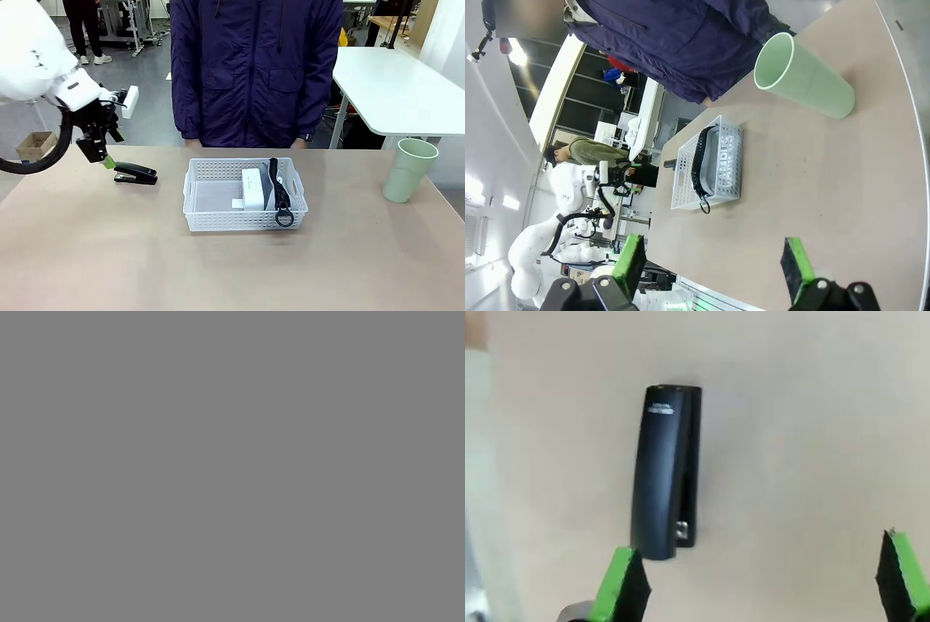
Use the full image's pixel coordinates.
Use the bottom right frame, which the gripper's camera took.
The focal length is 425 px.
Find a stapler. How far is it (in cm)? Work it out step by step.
Location: (667, 468)
Opposite edges: (662, 560), (668, 385)
Apparent span = sqrt((668 - 662)**2 + (560 - 385)**2) = 175 px
Real span ~ 11.3 cm
Depth = focal length * real span / apparent span = 425 * 11.3 / 175 = 27.4 cm
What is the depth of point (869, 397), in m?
0.279
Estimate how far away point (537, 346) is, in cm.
32.4
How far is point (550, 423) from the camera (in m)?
0.331
